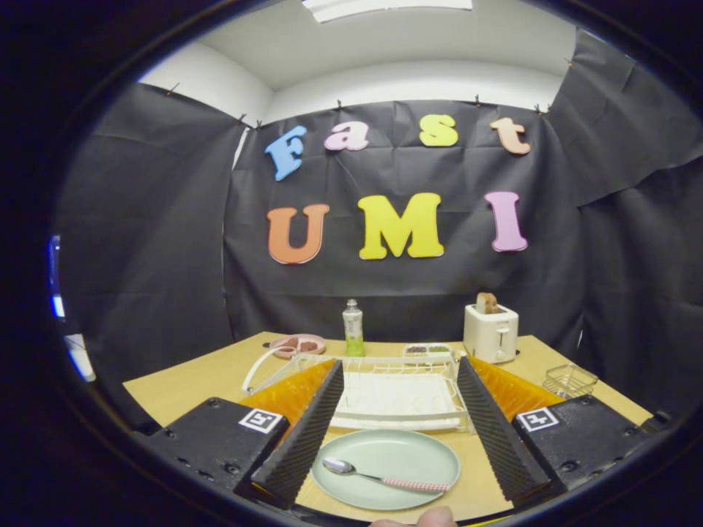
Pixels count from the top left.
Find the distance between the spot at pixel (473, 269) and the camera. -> The distance from the camera to the spot at pixel (473, 269) is 0.852 meters.
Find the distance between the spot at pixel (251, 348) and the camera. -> The distance from the camera to the spot at pixel (251, 348) is 0.764 meters.
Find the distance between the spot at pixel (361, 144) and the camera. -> The distance from the camera to the spot at pixel (361, 144) is 0.989 meters.
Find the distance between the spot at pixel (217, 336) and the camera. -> The distance from the camera to the spot at pixel (217, 336) is 0.943 meters.
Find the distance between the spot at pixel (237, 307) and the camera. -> The distance from the camera to the spot at pixel (237, 307) is 1.051 meters.
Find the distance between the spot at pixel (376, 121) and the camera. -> The distance from the camera to the spot at pixel (376, 121) is 0.985 meters.
